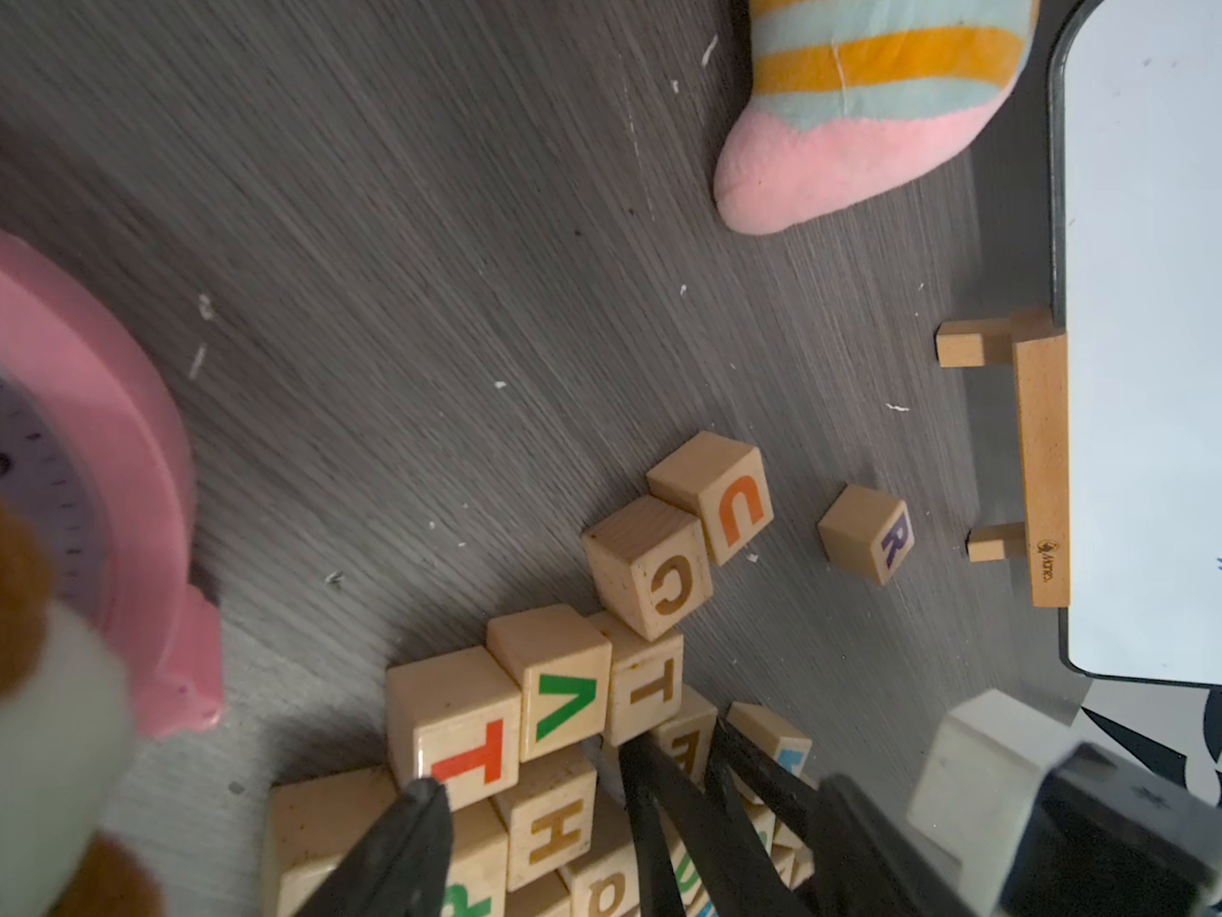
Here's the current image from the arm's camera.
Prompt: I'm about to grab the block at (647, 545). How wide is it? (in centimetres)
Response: 4.0 centimetres.

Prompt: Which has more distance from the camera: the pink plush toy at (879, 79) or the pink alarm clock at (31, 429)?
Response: The pink plush toy.

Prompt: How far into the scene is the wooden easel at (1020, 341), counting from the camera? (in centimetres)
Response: 25.6 centimetres.

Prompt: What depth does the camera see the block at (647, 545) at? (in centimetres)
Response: 17.4 centimetres.

